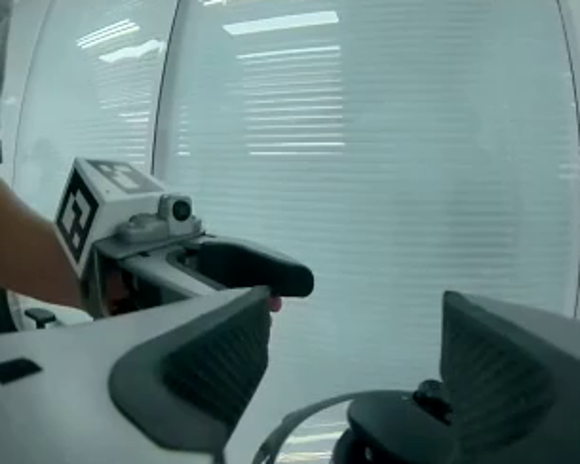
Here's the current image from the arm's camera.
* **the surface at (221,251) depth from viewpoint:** 9.8 inches
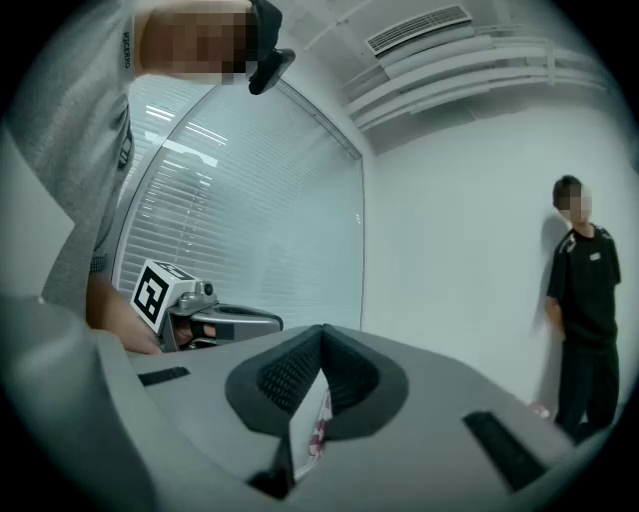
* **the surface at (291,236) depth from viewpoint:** 22.3 inches
